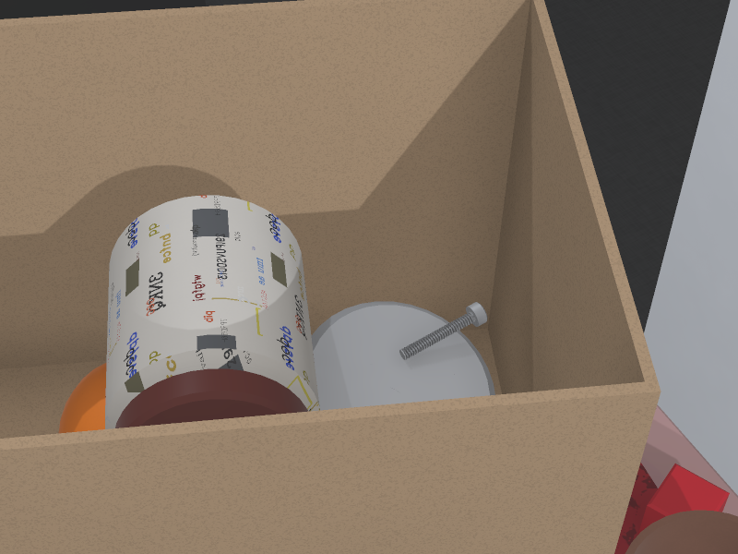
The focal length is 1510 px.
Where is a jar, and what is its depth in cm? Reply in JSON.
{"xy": [207, 317], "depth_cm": 55.1}
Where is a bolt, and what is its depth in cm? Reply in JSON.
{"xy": [447, 330], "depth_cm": 62.9}
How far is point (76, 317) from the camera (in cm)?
72.2
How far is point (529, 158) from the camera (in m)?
0.630
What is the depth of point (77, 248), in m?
0.685
